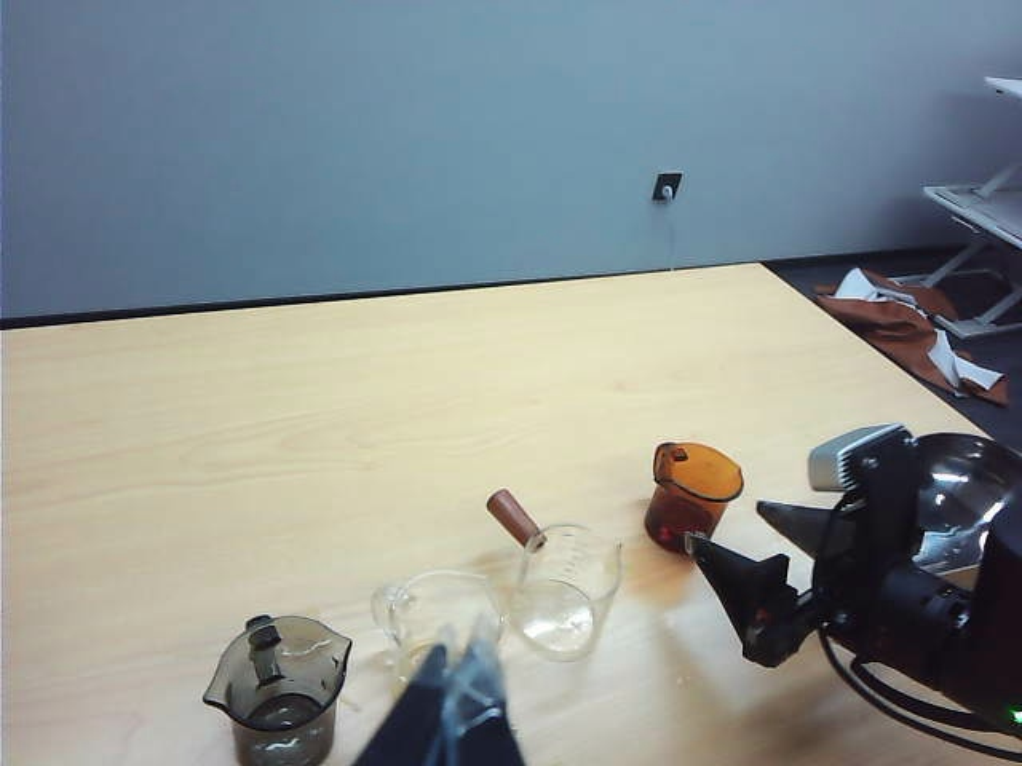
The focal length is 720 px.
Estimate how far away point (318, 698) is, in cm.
37.4
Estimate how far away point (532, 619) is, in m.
0.46
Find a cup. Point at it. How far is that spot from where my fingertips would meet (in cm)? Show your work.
Where the fingertips would meet: at (453, 675), depth ≈ 9.5 cm
Cup: at (569, 575), depth ≈ 49.4 cm
Ahead = object depth - fingertip depth = 49.4 - 9.5 = 39.9 cm
Right of the fingertips ≈ 4.0 cm
Down from the fingertips ≈ 9.2 cm
Total distance = sqrt(ahead^2 + right^2 + down^2) = sqrt(39.9^2 + 4.0^2 + 9.2^2) = 41.1 cm
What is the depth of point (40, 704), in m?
0.37
